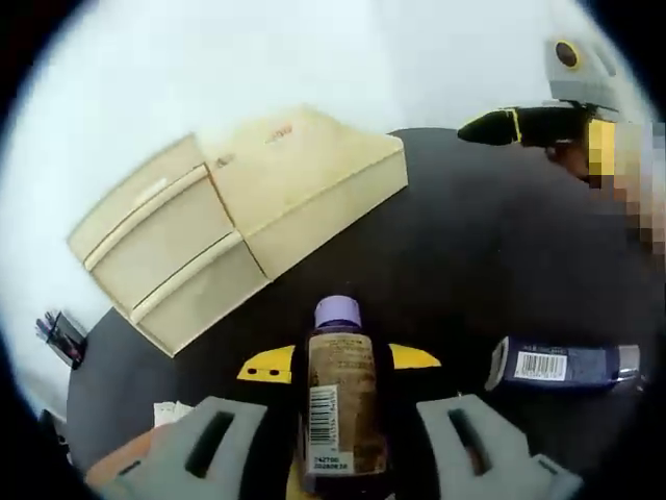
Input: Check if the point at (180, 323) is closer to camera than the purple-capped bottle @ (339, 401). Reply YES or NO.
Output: NO
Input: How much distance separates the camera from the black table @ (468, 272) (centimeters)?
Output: 14.2cm
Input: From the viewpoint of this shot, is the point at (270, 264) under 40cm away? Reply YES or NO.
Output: YES
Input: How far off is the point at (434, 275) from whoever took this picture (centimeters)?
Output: 15.1cm
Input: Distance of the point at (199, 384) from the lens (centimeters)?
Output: 12.2cm
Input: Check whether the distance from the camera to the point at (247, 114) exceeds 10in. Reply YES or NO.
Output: YES
